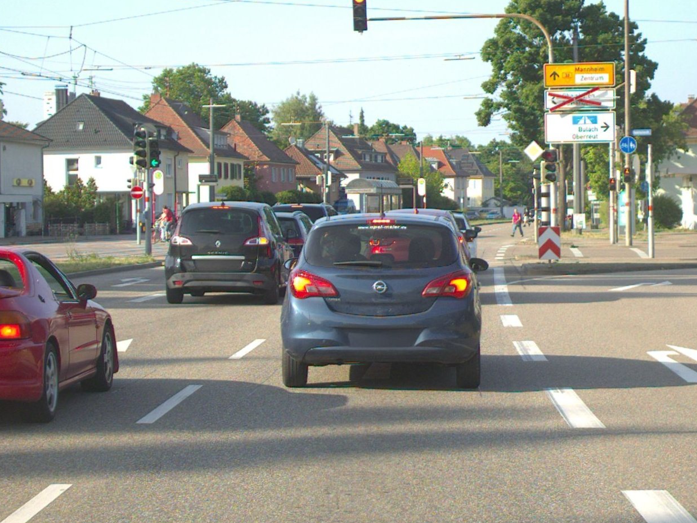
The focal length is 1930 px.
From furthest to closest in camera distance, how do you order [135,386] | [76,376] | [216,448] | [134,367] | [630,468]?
[134,367], [135,386], [76,376], [216,448], [630,468]

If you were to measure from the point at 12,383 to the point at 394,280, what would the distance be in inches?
160

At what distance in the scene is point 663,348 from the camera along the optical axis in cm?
2160

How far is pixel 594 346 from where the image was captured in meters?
21.8

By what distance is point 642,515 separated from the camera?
9.70 metres

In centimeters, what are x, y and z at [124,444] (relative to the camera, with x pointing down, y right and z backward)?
(117, -145, -1251)

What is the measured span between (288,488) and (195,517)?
1.02m

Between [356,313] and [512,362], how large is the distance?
13.4ft

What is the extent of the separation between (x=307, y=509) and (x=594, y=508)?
1483 millimetres

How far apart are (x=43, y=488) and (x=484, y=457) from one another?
2.96 m

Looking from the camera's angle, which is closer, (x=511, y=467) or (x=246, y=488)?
(x=246, y=488)

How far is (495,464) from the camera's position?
11593mm

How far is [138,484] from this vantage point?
10724mm

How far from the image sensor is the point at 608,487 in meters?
10.7

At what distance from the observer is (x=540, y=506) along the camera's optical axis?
9.97 m

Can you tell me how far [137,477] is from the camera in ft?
36.1

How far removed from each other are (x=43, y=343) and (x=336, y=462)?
2.39 metres

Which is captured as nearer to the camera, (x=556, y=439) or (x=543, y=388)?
(x=556, y=439)

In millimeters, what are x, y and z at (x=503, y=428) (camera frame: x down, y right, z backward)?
(1170, 1093, -13589)

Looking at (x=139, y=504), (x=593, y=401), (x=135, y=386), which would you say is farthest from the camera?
(x=135, y=386)

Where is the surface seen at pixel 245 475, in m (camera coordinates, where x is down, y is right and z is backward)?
(1.23, -0.60, -11.18)

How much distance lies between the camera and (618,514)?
9.78 metres

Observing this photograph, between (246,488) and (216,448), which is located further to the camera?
(216,448)
